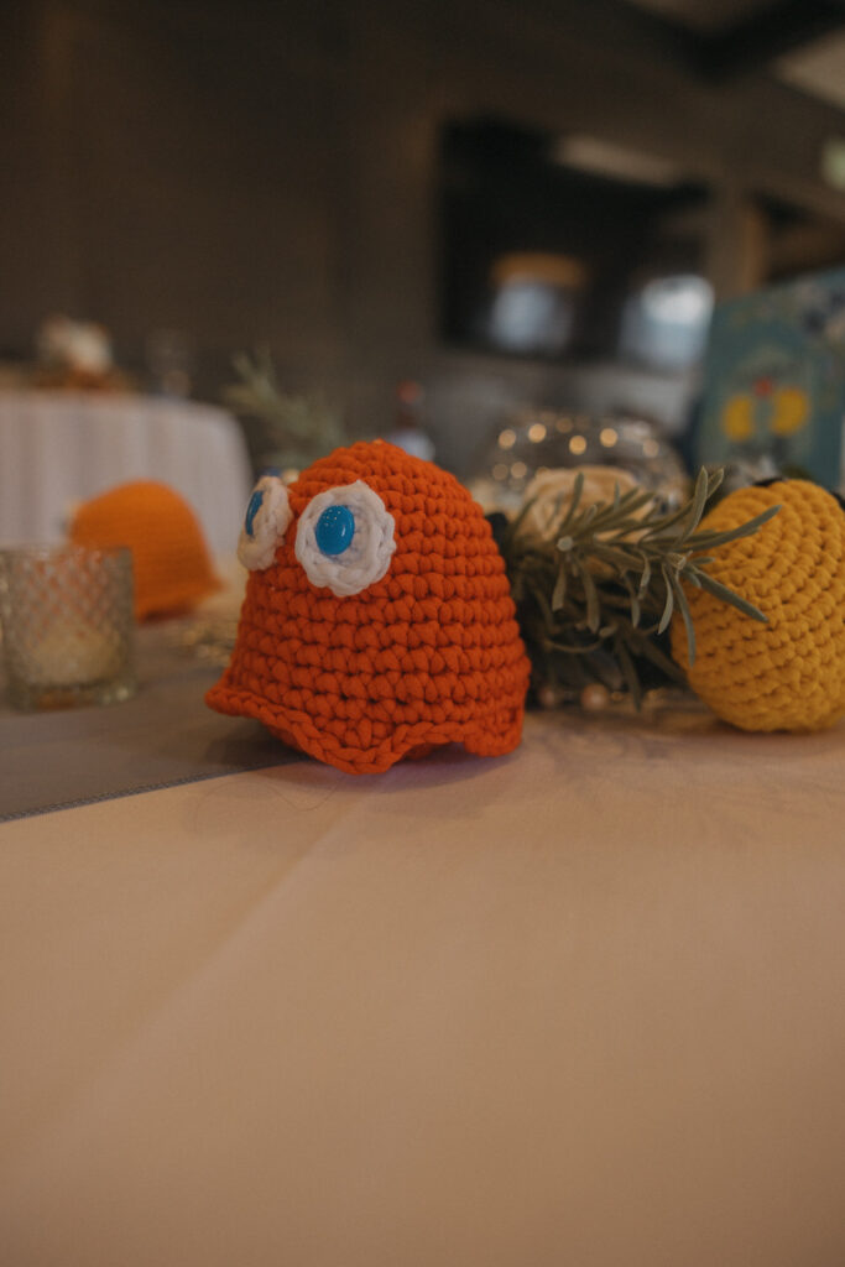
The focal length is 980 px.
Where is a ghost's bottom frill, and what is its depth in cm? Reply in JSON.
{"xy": [375, 734], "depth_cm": 29.4}
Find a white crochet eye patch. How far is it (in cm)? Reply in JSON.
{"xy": [345, 538], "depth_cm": 28.0}
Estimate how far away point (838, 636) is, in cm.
30.8
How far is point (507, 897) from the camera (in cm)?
23.3
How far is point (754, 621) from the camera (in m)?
0.306
